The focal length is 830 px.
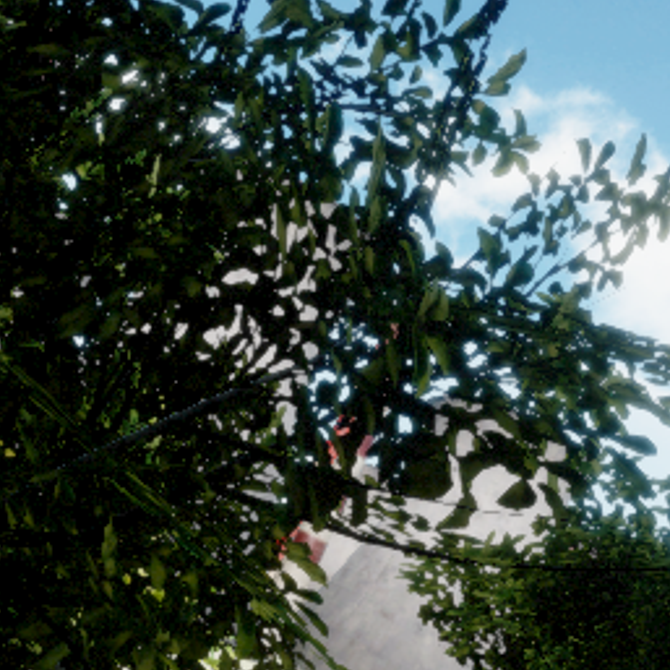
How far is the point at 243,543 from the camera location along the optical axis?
21.7 ft

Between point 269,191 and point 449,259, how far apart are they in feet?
6.08

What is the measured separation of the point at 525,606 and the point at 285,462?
35.4ft

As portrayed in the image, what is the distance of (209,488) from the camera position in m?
5.18

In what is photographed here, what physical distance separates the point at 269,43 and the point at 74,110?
9.00 feet

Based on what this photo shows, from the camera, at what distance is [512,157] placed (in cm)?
591

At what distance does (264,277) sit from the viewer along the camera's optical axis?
4317mm

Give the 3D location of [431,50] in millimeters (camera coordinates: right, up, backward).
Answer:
(565, 1845, -5623)

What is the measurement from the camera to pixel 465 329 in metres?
4.60

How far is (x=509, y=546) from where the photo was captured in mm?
14843

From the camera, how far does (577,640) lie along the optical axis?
12.8 metres

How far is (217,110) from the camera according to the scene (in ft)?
24.7

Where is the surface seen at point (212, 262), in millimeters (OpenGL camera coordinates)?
(-605, 348, -3923)

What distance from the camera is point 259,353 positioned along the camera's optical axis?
3676 mm

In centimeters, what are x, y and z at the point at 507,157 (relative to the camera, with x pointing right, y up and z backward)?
(108, 119, -591)

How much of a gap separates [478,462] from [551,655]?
34.0ft
